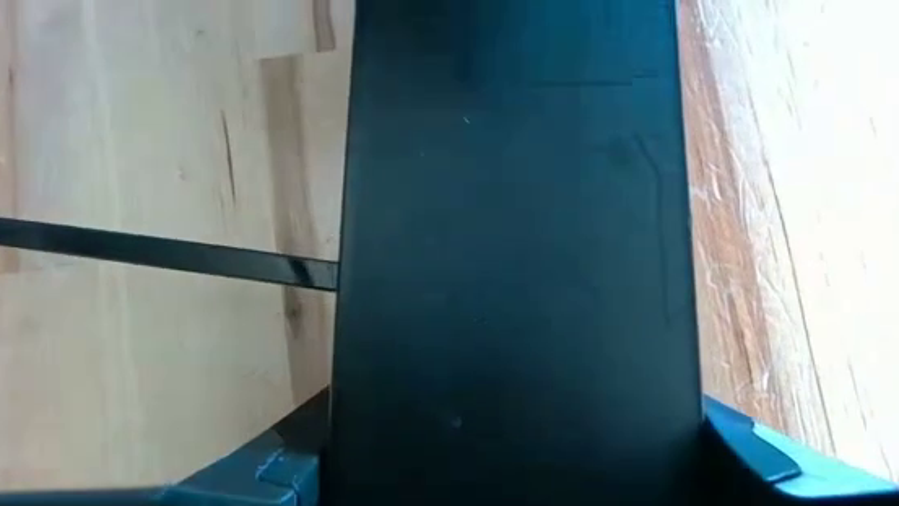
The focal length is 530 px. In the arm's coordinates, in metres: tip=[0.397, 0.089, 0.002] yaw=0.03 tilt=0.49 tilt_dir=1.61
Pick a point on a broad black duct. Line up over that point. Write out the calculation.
Broad black duct: pixel (516, 277)
Going straight down, the gripper lands at: (498, 383)
Gap right in the picture ≈ -0.002 m
Gap up in the picture ≈ 0.016 m
Picture right, in the arm's axes = (cos(yaw), sin(yaw)) = (cos(0.03), sin(0.03)) = (1.000, 0.030)
Picture up, in the arm's axes = (-sin(yaw), cos(yaw)) = (-0.030, 1.000)
Move = gap right × picture right + gap up × picture up = -0.002 × (1.000, 0.030) + 0.016 × (-0.030, 1.000) = (-0.002, 0.016) m
Target = tip + move = (0.397, 0.089) + (-0.002, 0.016) = (0.395, 0.105) m
Length of the move = √((-0.002)² + 0.016²) = 0.016 m
Already lined up (within 0.02 m)? 0.016 < 0.02, so yes
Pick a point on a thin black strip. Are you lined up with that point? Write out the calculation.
Thin black strip: pixel (127, 249)
Going straight down, the gripper lands at: (498, 383)
Gap right in the picture ≈ -0.089 m
Gap up in the picture ≈ 0.032 m
Picture right, in the arm's axes = (cos(yaw), sin(yaw)) = (cos(0.03), sin(0.03)) = (1.000, 0.030)
Picture up, in the arm's axes = (-sin(yaw), cos(yaw)) = (-0.030, 1.000)
Move = gap right × picture right + gap up × picture up = -0.089 × (1.000, 0.030) + 0.032 × (-0.030, 1.000) = (-0.090, 0.029) m
Target = tip + move = (0.397, 0.089) + (-0.090, 0.029) = (0.307, 0.118) m
Length of the move = √((-0.090)² + 0.029²) = 0.095 m
Lined up (within 0.02 m)? 0.095 ≥ 0.02, so no
